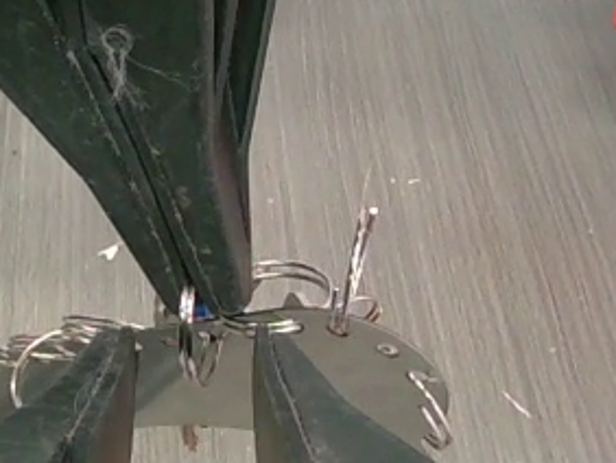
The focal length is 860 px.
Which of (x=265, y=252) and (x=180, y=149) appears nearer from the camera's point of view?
(x=180, y=149)

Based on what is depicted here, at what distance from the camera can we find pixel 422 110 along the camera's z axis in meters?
0.73

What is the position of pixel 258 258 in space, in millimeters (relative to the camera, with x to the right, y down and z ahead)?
(-36, 19, 603)

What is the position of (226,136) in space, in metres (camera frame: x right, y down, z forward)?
(-0.014, -0.016, 0.142)

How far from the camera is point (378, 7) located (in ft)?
2.58

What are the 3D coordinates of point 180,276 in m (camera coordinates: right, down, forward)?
(-0.022, 0.008, 0.147)

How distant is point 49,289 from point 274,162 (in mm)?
201

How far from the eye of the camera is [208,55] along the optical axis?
0.379ft

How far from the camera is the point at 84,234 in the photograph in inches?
22.69

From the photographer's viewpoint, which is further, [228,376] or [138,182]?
[228,376]

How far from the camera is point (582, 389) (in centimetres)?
61.5

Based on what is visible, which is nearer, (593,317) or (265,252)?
(265,252)

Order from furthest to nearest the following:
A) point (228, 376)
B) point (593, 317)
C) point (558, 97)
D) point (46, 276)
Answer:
point (558, 97)
point (593, 317)
point (46, 276)
point (228, 376)

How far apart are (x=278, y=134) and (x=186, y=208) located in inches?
21.33

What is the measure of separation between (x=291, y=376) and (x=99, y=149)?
43mm

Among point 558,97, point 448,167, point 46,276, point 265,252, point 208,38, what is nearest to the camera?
point 208,38

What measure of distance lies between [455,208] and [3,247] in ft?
1.11

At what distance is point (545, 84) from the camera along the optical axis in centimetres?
78.5

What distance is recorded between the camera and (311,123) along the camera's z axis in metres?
0.69

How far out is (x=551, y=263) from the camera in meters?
0.67

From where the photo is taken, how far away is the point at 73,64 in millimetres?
112

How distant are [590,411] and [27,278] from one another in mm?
391

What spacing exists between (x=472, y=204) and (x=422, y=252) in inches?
2.70
